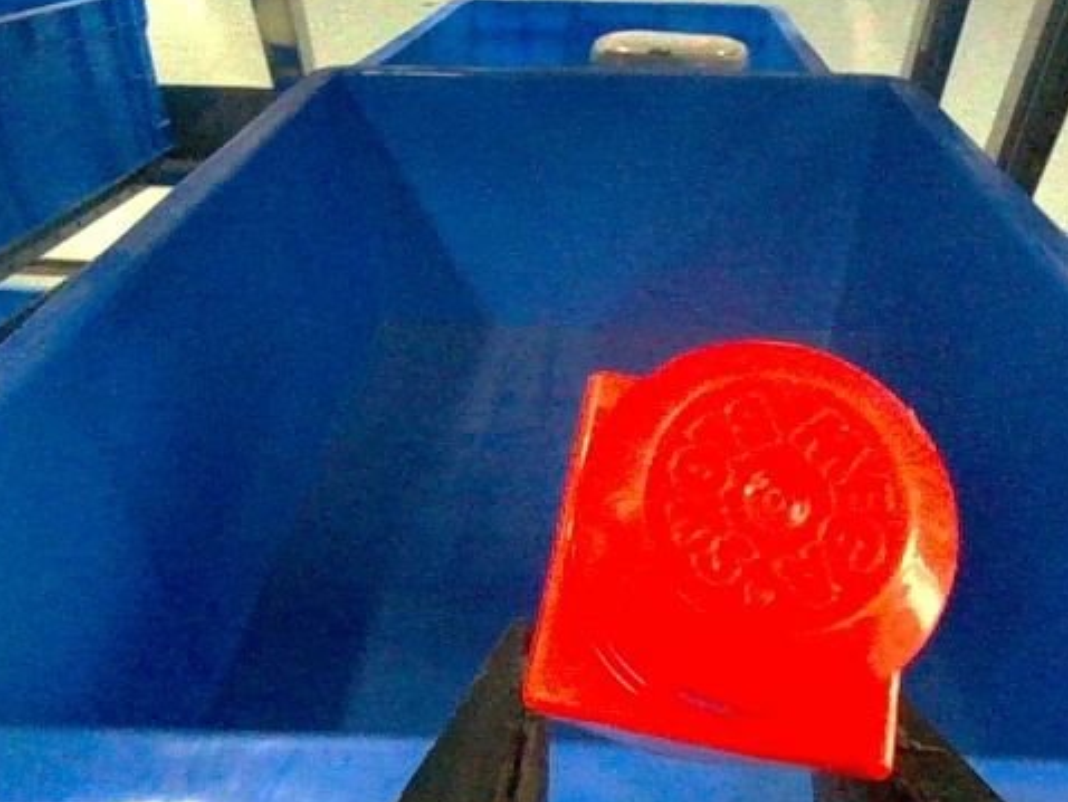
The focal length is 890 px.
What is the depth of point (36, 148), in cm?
77.4
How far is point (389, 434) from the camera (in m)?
0.519
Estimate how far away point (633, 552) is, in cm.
7.0
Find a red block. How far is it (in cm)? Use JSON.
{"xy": [749, 555], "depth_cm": 6.8}
